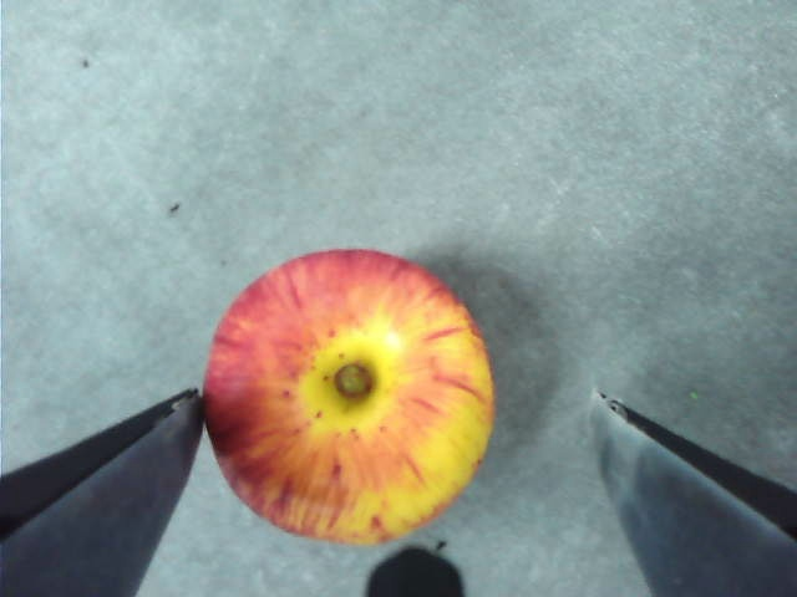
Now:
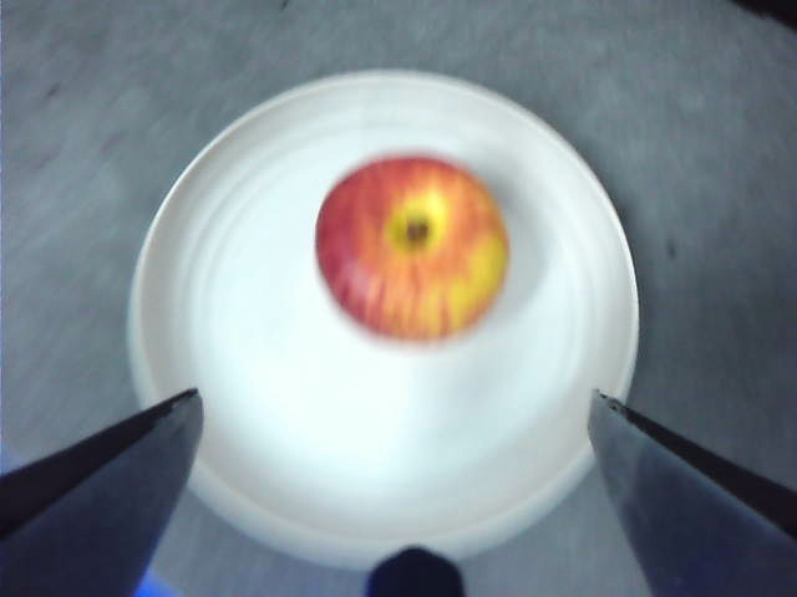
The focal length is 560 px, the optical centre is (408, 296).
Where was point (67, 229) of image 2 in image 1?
out of view
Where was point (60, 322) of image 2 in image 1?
out of view
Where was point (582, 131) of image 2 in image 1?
out of view
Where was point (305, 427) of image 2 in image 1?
out of view
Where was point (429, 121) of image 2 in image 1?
out of view
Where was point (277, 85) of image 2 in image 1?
out of view
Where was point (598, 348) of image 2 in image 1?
out of view
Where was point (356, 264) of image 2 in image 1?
moved
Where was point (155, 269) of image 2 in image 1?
out of view
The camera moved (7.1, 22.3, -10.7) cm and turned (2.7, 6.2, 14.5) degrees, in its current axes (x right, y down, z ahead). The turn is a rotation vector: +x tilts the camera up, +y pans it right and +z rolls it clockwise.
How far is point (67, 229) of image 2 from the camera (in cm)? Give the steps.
In image 1: out of view, so can't triangulate
Estimated depth ≈ 26.2 cm
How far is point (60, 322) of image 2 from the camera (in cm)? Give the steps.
In image 1: out of view, so can't triangulate
Estimated depth ≈ 25.7 cm
